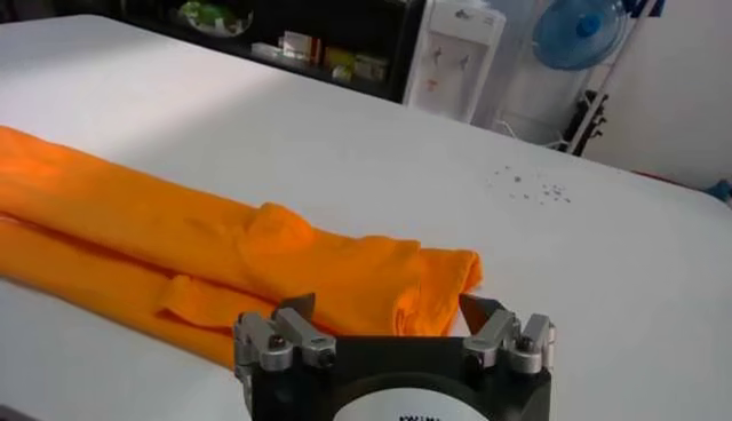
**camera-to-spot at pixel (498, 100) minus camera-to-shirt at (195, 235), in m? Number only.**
1.53

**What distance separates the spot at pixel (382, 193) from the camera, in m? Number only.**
0.43

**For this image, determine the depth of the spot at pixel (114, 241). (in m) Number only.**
0.29

